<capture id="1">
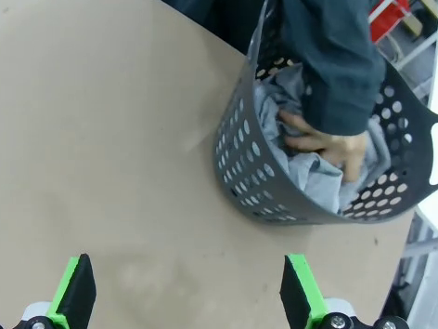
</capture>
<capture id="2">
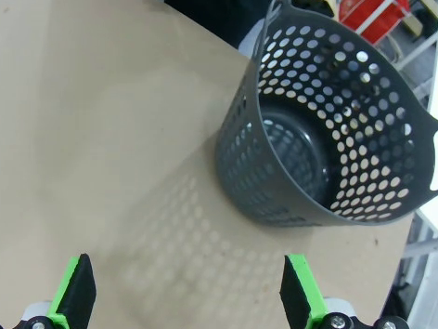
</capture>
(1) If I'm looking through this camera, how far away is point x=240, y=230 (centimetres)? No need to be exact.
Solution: 45 cm
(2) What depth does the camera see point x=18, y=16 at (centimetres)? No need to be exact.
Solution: 45 cm
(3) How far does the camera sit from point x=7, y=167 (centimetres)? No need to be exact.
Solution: 38 cm
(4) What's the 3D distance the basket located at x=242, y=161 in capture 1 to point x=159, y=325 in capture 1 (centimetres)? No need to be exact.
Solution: 23 cm
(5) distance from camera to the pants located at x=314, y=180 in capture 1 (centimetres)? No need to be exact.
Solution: 38 cm
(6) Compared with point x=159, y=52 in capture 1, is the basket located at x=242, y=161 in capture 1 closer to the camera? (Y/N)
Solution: Y
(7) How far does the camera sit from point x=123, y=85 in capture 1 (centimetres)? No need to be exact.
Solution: 47 cm
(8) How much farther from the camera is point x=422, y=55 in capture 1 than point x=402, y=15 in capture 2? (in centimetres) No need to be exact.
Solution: 66 cm
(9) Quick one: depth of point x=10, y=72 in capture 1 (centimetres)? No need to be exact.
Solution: 42 cm
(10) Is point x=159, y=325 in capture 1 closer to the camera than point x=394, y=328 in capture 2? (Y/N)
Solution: N
